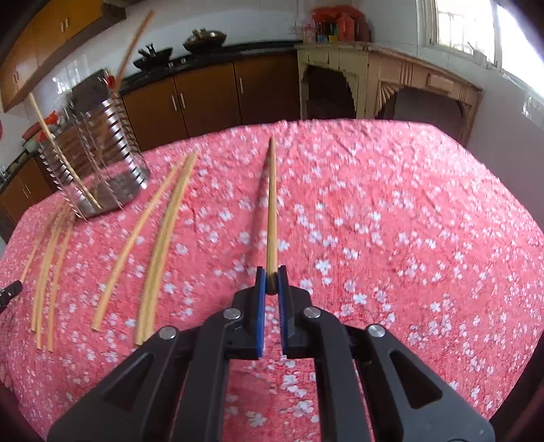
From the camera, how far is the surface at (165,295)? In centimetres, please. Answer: 14.1 cm
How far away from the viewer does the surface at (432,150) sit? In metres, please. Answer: 0.288 m
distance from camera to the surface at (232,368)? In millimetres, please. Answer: 104 mm
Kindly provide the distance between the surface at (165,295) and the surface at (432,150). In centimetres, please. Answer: 45.3 cm
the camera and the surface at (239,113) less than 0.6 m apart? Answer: no
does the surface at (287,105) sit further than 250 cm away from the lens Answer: no
